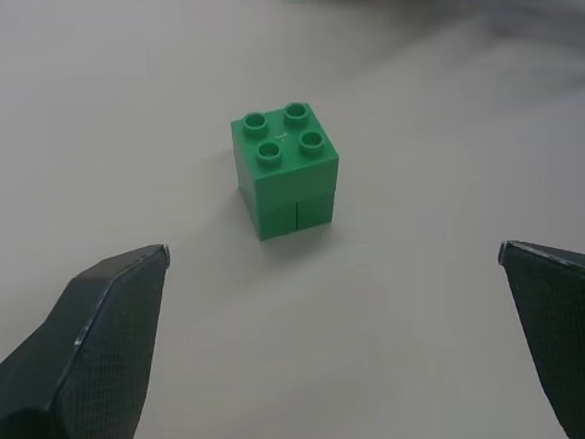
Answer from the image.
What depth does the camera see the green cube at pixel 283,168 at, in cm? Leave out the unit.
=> 16.6
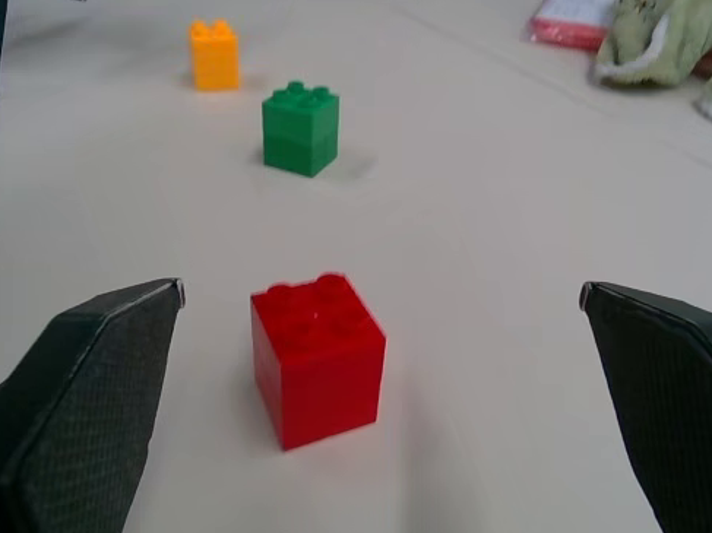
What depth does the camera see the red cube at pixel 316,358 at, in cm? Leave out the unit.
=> 15.2
